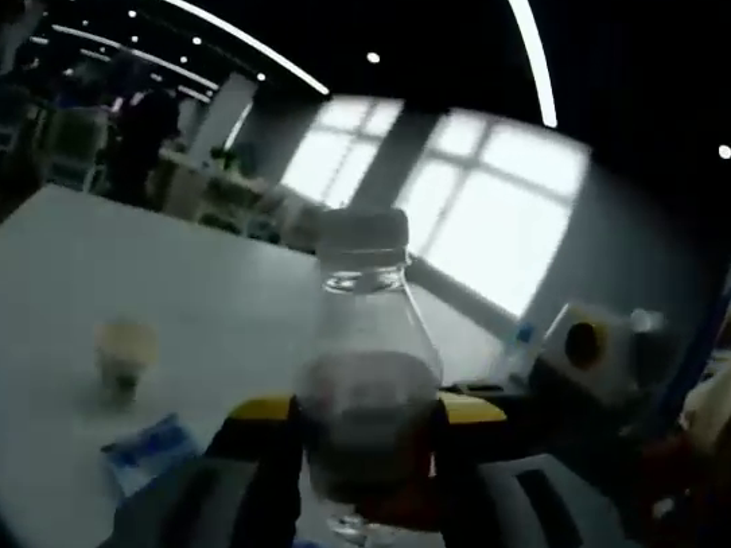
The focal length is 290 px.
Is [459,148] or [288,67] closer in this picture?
[459,148]

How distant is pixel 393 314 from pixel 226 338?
1.450 feet

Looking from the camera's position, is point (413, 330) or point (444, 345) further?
point (444, 345)

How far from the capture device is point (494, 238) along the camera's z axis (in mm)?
2378

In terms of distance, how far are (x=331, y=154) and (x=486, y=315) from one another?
299.3 centimetres

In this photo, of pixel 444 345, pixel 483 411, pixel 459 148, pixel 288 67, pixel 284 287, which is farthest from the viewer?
pixel 288 67

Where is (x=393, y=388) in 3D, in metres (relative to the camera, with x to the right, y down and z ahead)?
(0.009, 0.036, 0.084)

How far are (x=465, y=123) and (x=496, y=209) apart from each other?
1.097 meters

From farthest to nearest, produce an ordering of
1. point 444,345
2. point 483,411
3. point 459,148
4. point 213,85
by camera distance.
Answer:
point 213,85, point 459,148, point 444,345, point 483,411

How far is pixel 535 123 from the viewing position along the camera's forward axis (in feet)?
7.272

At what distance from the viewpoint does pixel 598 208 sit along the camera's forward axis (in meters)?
1.804

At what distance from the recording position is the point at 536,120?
220.7 cm

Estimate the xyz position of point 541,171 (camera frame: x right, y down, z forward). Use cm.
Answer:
(163.1, -94.4, 216.0)

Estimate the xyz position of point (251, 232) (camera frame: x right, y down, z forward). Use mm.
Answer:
(-1095, -400, 2571)

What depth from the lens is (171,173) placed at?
91.13 inches

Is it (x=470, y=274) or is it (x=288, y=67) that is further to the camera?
(x=288, y=67)

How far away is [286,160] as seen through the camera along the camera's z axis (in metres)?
4.448

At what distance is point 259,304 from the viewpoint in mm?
627

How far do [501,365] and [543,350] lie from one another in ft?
3.967

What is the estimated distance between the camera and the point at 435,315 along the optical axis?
4.957 feet

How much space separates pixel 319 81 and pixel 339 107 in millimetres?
540

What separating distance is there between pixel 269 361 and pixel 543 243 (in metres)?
2.390

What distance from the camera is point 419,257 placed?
2.799 metres
